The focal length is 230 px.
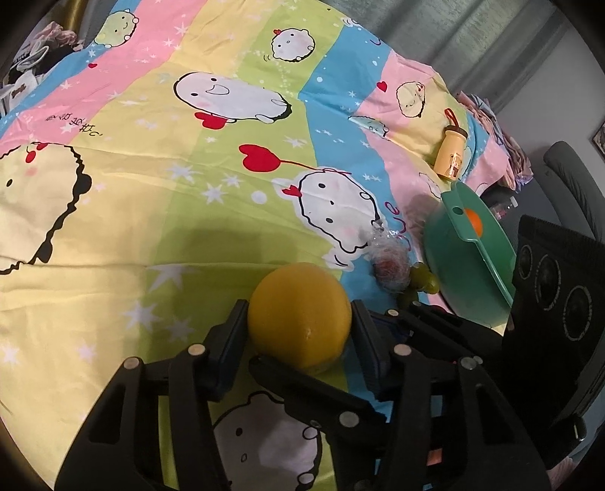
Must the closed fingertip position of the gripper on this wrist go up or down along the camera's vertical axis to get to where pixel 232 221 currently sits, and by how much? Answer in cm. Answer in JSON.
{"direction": "up", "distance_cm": 5.2}

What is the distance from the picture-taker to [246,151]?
0.652 feet

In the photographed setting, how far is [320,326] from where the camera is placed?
0.094 m

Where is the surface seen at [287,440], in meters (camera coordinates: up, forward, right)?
(-0.105, 0.093, -0.009)

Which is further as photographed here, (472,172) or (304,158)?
(472,172)

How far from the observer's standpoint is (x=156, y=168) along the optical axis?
0.464 feet

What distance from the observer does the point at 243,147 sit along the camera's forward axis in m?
0.199

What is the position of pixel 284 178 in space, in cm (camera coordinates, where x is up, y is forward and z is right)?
(6.1, 20.2, -1.7)

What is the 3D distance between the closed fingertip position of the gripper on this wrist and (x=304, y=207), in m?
0.092

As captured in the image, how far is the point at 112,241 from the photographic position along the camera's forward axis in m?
0.102

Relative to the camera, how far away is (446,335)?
120mm

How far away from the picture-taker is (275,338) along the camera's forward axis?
9.3cm

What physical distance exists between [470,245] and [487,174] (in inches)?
26.02

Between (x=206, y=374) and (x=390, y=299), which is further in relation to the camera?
(x=390, y=299)

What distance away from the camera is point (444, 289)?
21.5cm

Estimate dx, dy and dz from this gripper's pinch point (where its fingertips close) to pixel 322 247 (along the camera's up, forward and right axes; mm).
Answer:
(34, 48, 15)

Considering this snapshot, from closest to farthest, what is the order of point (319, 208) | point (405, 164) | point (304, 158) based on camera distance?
point (319, 208) → point (304, 158) → point (405, 164)

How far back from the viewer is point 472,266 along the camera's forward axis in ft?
0.586

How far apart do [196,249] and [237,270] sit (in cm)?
2.9

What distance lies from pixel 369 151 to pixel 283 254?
257 mm

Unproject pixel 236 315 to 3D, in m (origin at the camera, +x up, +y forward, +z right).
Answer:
(-0.032, 0.100, -0.031)

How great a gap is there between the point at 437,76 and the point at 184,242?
0.592 metres

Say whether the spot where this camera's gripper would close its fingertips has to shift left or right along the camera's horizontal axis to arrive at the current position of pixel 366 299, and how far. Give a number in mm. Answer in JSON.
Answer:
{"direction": "right", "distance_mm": 49}

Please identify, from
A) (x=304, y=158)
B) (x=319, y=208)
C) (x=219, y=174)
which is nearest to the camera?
(x=219, y=174)

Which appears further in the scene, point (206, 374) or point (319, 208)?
point (319, 208)

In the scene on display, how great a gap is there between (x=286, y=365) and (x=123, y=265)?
10.2cm

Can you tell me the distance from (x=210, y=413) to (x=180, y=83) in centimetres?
34.1
